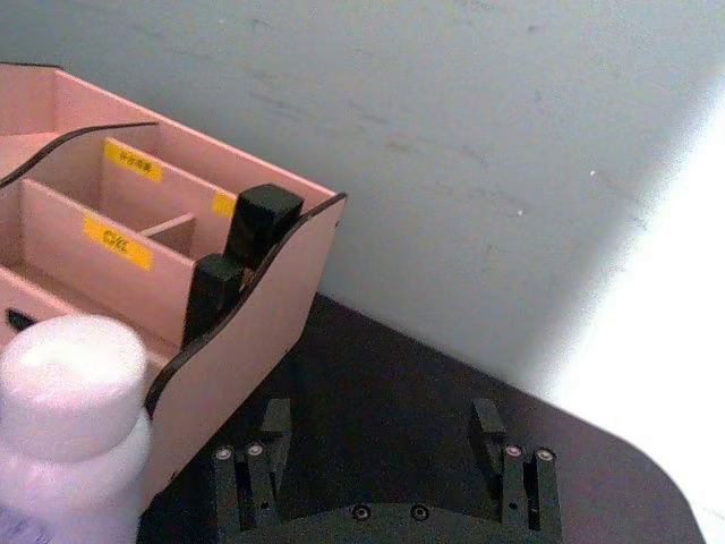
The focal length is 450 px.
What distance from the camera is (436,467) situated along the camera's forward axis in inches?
12.56

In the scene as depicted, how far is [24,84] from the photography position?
350 millimetres

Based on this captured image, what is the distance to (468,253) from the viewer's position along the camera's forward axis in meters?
0.416

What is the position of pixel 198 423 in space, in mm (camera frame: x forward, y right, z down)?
(250, -90, 85)

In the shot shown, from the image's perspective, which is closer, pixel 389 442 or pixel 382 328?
pixel 389 442

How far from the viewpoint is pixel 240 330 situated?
9.66 inches

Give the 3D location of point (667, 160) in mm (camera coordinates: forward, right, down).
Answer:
(339, 237, -86)

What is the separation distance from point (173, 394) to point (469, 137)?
302 millimetres

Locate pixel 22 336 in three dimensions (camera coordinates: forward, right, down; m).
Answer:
(0.121, -0.092, 0.017)

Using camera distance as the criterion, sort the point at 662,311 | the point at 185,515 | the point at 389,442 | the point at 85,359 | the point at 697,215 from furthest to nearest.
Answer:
the point at 662,311 → the point at 697,215 → the point at 389,442 → the point at 185,515 → the point at 85,359

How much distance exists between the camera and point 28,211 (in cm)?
27.3

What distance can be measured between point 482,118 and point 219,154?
8.45 inches

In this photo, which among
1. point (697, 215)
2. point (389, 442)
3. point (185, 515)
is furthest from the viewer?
point (697, 215)

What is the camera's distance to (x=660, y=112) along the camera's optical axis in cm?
32.9

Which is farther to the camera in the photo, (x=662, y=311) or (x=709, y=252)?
(x=662, y=311)

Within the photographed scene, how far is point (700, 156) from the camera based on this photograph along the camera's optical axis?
332 mm

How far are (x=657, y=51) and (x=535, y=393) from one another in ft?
1.023

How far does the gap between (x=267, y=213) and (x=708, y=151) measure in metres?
0.327

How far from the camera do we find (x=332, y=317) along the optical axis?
43.5 centimetres

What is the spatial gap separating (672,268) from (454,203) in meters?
0.186

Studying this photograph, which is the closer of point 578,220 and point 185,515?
point 185,515

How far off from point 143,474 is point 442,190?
32.5cm

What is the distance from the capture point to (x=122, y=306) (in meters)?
0.277
